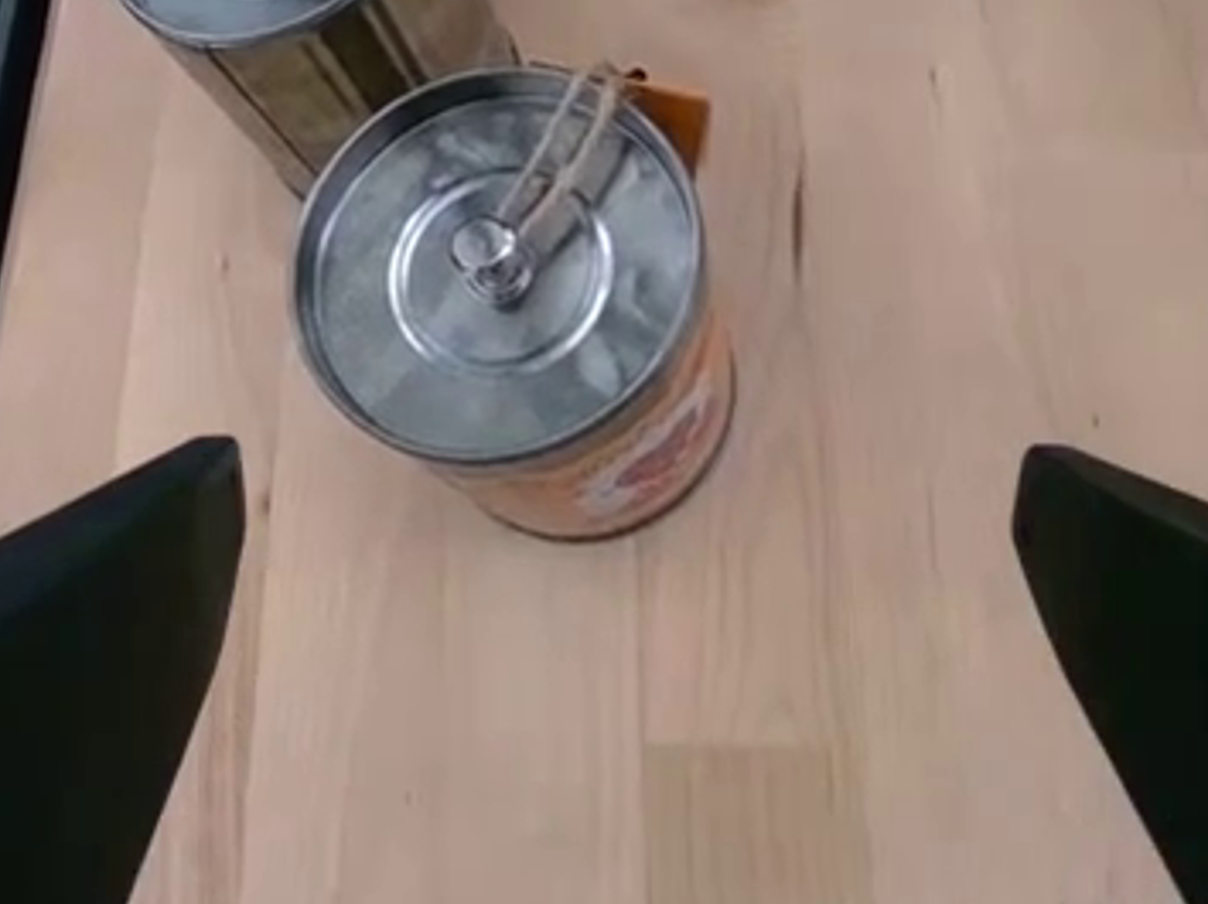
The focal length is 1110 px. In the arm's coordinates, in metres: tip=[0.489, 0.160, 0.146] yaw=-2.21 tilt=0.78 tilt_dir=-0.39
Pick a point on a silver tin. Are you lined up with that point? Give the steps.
Silver tin: pixel (325, 18)
Going straight down, the gripper lands at: (748, 642)
Offset right in the picture: about -0.070 m
Offset up in the picture: about 0.115 m
Picture right, in the arm's axes = (cos(yaw), sin(yaw)) = (cos(-2.21), sin(-2.21)) = (-0.597, -0.803)
Picture up, in the arm's axes = (-sin(yaw), cos(yaw)) = (0.803, -0.597)
Move = offset right * picture right + offset up * picture up = -0.070 * (-0.597, -0.803) + 0.115 * (0.803, -0.597) = (0.134, -0.012) m
New position = tip + move = (0.489, 0.160) + (0.134, -0.012) = (0.623, 0.148) m
Length of the move = sqrt(0.134^2 + (-0.012)^2) = 0.135 m
Lined up (within 0.02 m)? 0.135 >= 0.02, so no
